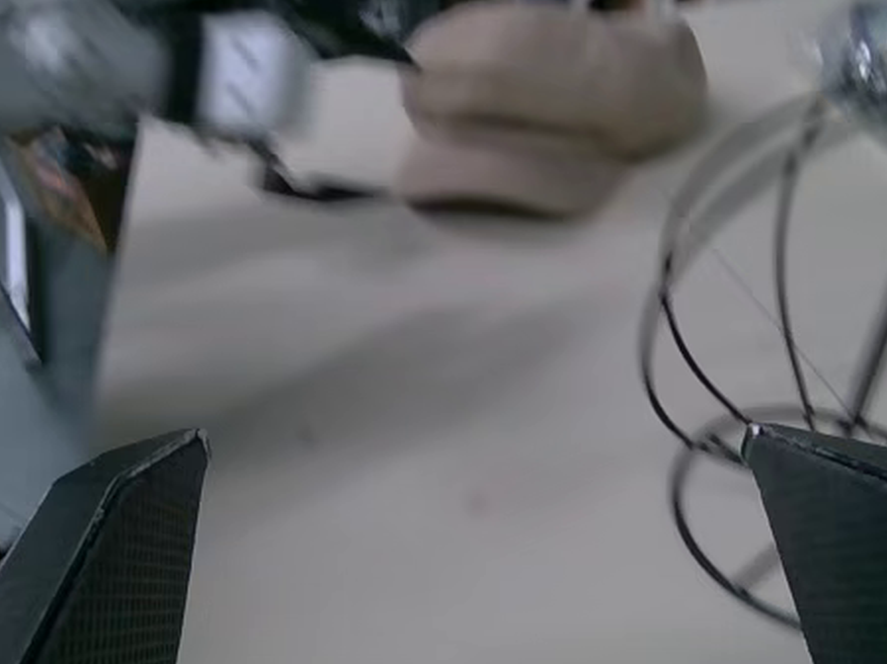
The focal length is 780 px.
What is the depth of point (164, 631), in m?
0.083
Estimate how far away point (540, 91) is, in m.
0.507
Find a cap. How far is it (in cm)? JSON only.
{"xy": [538, 95], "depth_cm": 50.7}
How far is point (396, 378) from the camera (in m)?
0.425
